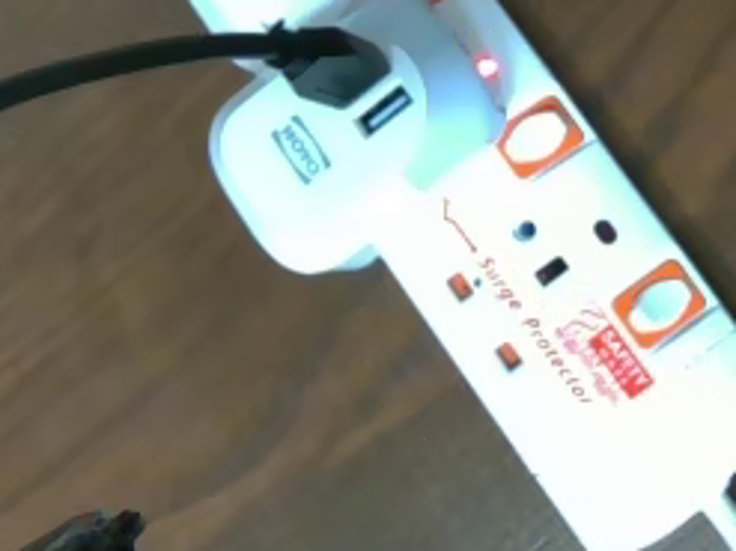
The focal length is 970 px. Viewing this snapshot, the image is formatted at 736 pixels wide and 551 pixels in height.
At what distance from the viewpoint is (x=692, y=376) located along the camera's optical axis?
239mm

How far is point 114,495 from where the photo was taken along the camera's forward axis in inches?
12.66

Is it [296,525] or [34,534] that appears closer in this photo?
[296,525]

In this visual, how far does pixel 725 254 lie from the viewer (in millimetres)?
259

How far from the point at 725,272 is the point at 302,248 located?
116mm

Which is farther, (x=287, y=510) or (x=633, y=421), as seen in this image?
(x=287, y=510)

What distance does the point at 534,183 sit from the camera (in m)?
0.253

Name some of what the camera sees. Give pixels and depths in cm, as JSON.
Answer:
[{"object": "white adapter", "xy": [314, 135], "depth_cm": 23.6}]

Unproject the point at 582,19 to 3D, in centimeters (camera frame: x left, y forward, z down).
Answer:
(-6.2, 27.3, -7.5)

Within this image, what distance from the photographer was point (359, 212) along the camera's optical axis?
0.772 feet

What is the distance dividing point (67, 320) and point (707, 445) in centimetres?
20.0

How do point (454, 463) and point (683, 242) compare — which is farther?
point (454, 463)

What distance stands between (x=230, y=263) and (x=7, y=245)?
0.246 ft

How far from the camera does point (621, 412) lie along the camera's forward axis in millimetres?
244

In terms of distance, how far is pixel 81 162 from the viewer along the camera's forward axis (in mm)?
326

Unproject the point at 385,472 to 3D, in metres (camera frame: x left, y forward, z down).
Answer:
(-0.007, 0.292, 0.057)

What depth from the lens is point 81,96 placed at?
1.070ft

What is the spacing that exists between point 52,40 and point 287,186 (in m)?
0.132
